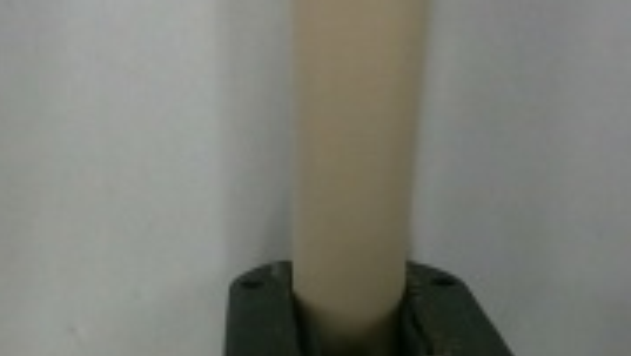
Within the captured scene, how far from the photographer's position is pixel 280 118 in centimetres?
10.1

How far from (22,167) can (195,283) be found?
2.8cm

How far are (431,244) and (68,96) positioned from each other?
0.051 m

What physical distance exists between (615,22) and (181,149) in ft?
0.187

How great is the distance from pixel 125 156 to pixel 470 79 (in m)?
0.046

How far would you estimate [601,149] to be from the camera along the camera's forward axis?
103 mm

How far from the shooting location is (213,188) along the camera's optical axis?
0.102 m

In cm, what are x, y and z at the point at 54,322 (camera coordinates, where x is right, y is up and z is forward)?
(-3.7, -2.0, 10.5)

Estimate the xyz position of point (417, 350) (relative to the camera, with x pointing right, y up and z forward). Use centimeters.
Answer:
(1.0, -1.8, 7.8)

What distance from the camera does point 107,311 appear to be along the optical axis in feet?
0.344

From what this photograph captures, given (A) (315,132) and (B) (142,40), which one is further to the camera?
(B) (142,40)

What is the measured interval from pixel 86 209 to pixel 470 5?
0.056 metres

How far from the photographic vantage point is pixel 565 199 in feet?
0.340

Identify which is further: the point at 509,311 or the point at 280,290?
the point at 509,311

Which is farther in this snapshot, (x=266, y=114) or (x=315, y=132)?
(x=266, y=114)

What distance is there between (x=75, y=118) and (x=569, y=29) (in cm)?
6.4

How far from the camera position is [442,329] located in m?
0.079

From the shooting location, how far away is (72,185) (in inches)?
4.00

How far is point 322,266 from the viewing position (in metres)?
0.080

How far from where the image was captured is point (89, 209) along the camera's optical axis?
0.102 metres

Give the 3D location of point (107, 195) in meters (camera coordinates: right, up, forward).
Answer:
(-0.028, -0.002, 0.102)
